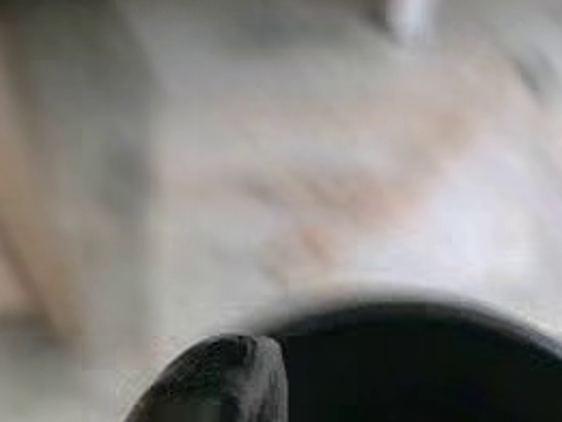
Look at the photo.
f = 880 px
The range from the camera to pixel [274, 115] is 33.3 inches.
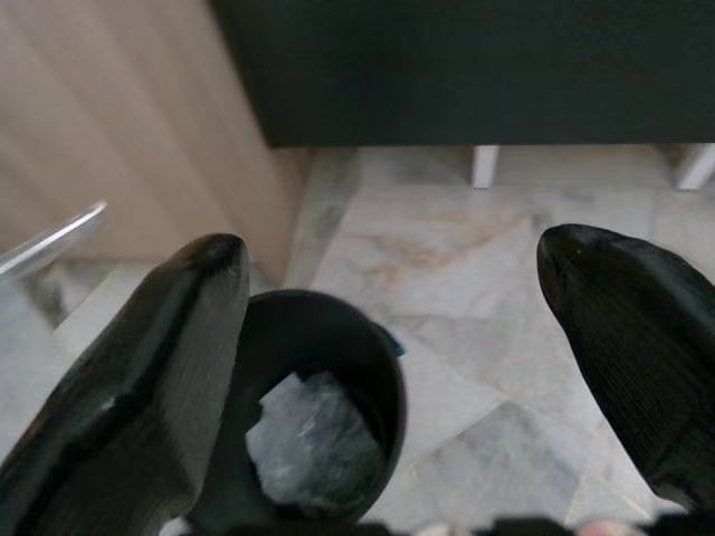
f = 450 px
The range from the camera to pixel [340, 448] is 27.1 inches.
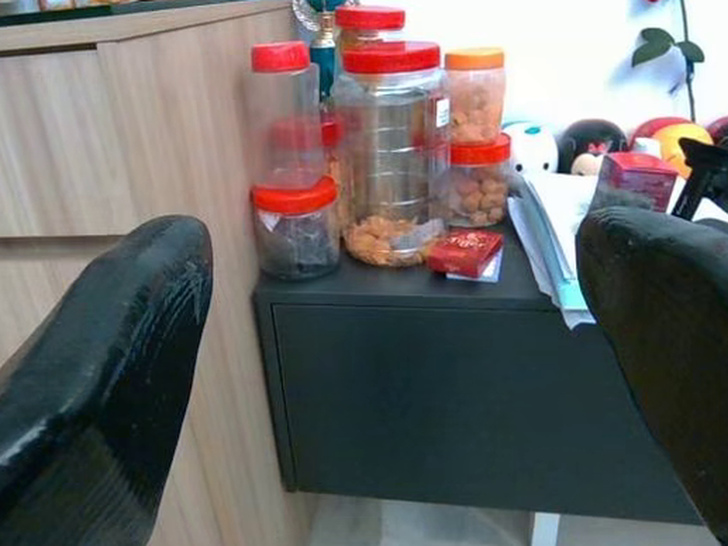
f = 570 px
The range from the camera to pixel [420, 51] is 24.4 inches.
